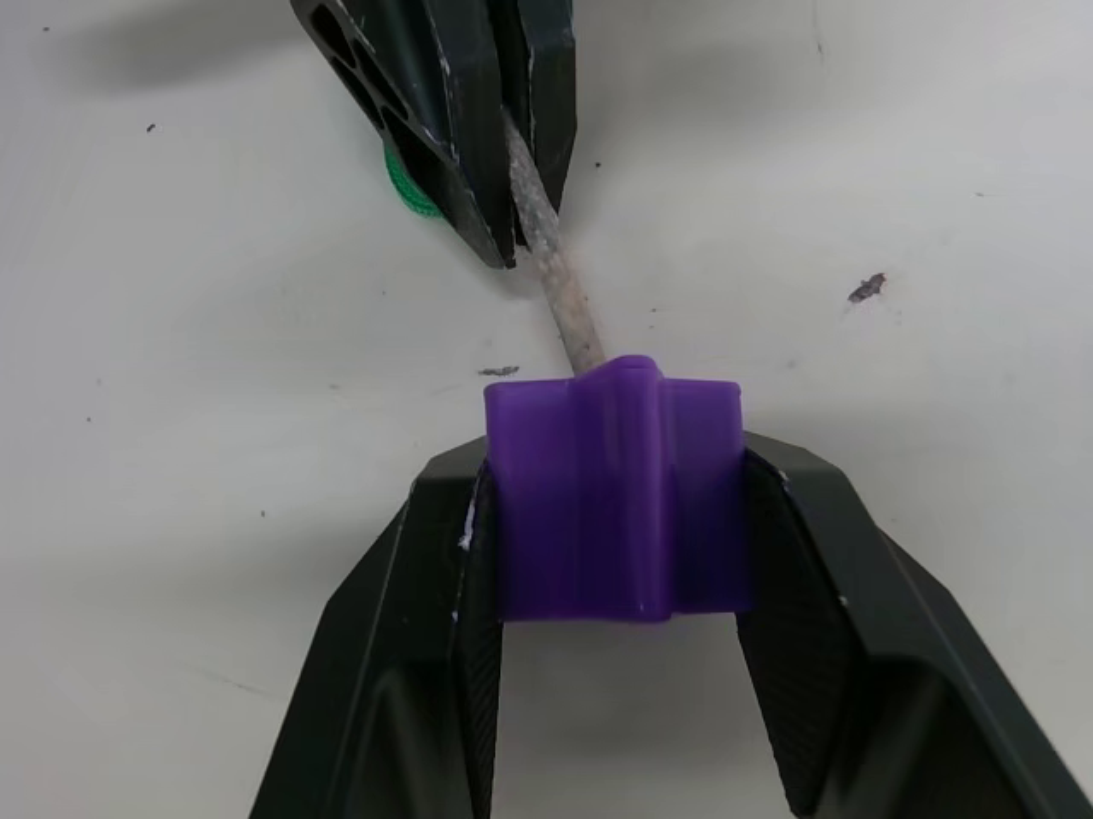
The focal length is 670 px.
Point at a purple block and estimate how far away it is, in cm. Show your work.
Pixel: (617, 461)
Endpoints: (611, 363), (624, 620)
Size in pixels = √((624 − 611)² + (620 − 363)²) = 257 px
Physical size ≈ 2.9 cm
Depth = focal length × physical size / size in pixels = 670 × 2.9 / 257 = 7.6 cm
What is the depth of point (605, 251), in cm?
11.0
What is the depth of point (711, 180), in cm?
11.3
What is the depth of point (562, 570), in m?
0.078
